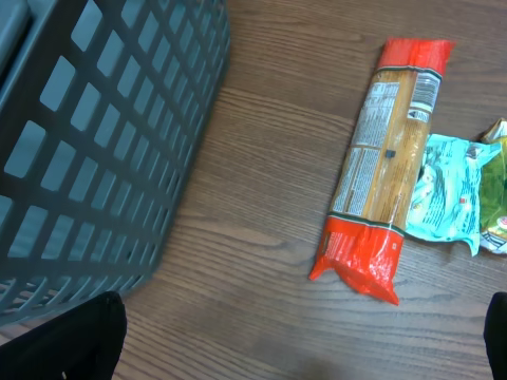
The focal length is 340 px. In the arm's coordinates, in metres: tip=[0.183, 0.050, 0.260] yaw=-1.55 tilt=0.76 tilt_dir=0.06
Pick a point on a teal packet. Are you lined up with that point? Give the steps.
Teal packet: pixel (442, 217)
Spot straight below the gripper: (307, 302)
Offset right in the image: about 0.133 m
Offset up in the image: about 0.081 m
Image right, in the arm's axes = (cos(yaw), sin(yaw)) = (cos(-1.55), sin(-1.55)) = (0.021, -1.000)
Image up, in the arm's axes = (-sin(yaw), cos(yaw)) = (1.000, 0.021)
Move = offset right * image right + offset up * image up = 0.133 * (0.021, -1.000) + 0.081 * (1.000, 0.021) = (0.084, -0.131) m
New position = tip + move = (0.183, 0.050) + (0.084, -0.131) = (0.267, -0.081) m
Length of the move = sqrt(0.084^2 + (-0.131)^2) = 0.156 m
Lined up (within 0.02 m)? 0.156 >= 0.02, so no
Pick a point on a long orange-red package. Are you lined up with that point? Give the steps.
Long orange-red package: pixel (362, 238)
Spot straight below the gripper: (307, 302)
Offset right in the image: about 0.052 m
Offset up in the image: about 0.061 m
Image right, in the arm's axes = (cos(yaw), sin(yaw)) = (cos(-1.55), sin(-1.55)) = (0.021, -1.000)
Image up, in the arm's axes = (-sin(yaw), cos(yaw)) = (1.000, 0.021)
Move = offset right * image right + offset up * image up = 0.052 * (0.021, -1.000) + 0.061 * (1.000, 0.021) = (0.062, -0.051) m
New position = tip + move = (0.183, 0.050) + (0.062, -0.051) = (0.245, -0.001) m
Length of the move = sqrt(0.062^2 + (-0.051)^2) = 0.080 m
Lined up (within 0.02 m)? 0.080 >= 0.02, so no
